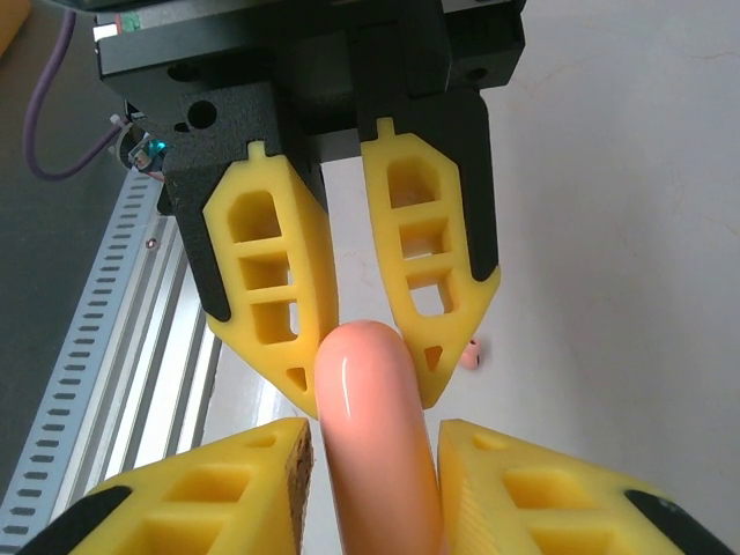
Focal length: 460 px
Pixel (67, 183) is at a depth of 44.3 cm.
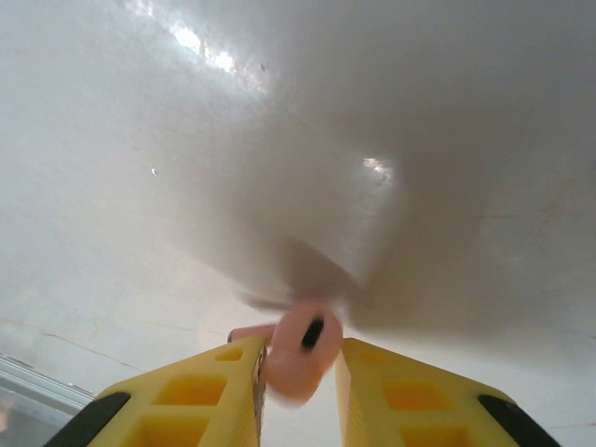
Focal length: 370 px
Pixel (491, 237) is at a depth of 6.6 cm.
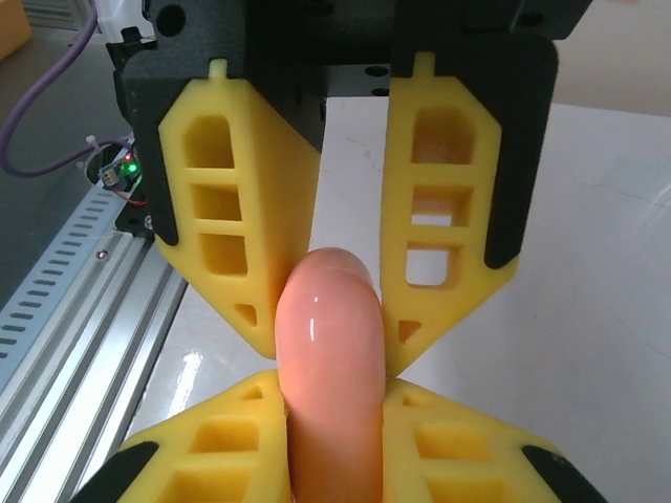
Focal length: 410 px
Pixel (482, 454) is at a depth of 6.2 cm.
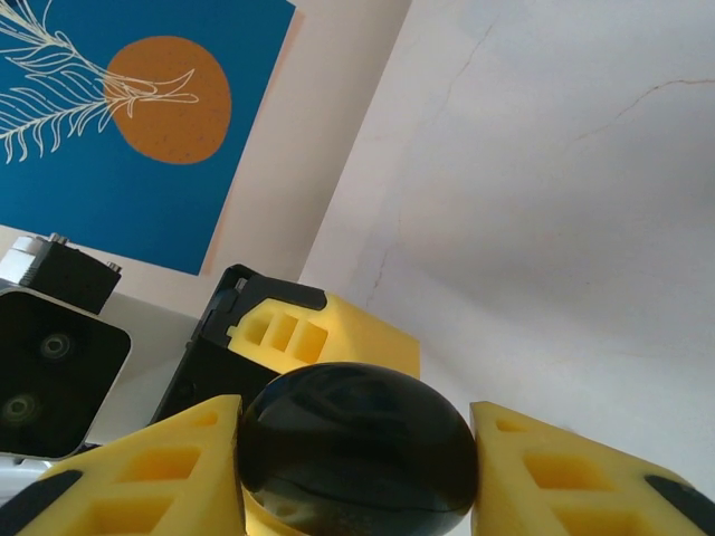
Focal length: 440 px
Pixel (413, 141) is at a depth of 49.4 cm.
